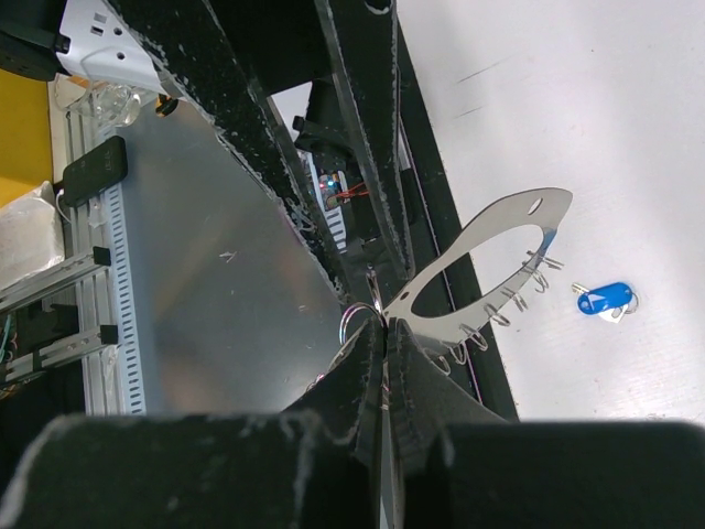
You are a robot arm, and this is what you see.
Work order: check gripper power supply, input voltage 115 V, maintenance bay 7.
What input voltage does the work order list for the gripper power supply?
The work order lists an input voltage of 115 V.
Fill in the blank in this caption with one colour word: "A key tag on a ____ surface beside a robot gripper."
White
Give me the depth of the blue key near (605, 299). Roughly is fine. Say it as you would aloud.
Forty-three centimetres.
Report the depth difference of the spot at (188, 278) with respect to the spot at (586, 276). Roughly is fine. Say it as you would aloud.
Twenty-four centimetres.
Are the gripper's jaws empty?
No, they're holding something.
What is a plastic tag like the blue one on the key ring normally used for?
It is normally used to label keys so they can be told apart.
